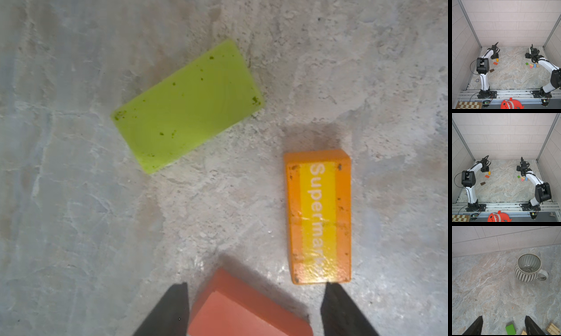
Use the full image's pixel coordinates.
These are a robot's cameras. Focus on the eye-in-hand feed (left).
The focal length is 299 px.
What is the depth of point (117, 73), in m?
0.140
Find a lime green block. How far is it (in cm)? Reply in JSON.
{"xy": [188, 106], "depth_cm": 12.7}
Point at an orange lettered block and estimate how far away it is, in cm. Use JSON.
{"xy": [319, 215], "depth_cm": 13.7}
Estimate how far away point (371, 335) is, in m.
0.073
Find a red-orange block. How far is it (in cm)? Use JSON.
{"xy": [250, 328], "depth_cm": 14.9}
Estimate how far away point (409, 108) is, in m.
0.140
